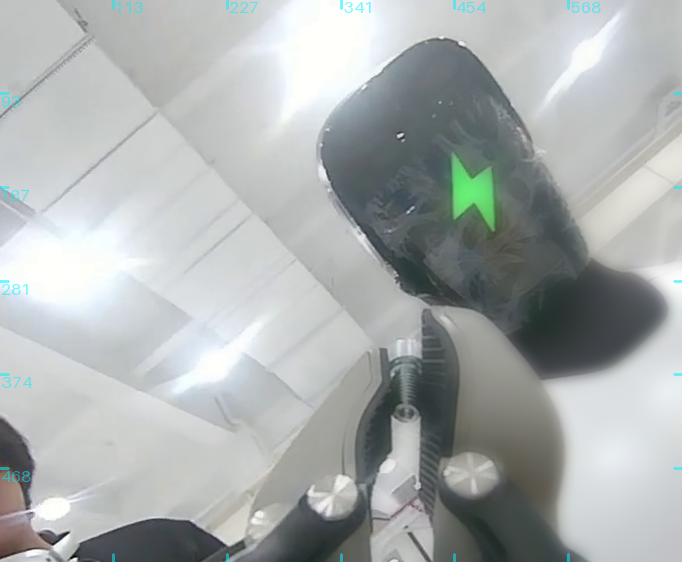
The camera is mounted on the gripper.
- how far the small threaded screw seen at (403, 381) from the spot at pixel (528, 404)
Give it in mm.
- 31 mm
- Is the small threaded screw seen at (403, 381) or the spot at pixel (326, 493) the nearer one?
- The spot at pixel (326, 493)
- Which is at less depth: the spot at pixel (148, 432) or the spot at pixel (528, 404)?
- The spot at pixel (528, 404)
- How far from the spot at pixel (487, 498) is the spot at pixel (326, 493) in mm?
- 26 mm
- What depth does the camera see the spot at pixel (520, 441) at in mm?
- 90 mm
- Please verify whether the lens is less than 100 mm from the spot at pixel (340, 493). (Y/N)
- Y
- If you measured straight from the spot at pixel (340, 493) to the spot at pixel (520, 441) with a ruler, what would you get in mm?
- 36 mm
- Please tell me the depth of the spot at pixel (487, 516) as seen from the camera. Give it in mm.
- 72 mm
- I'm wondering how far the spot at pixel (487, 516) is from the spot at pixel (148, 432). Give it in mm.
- 4063 mm
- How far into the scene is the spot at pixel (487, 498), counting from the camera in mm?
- 75 mm
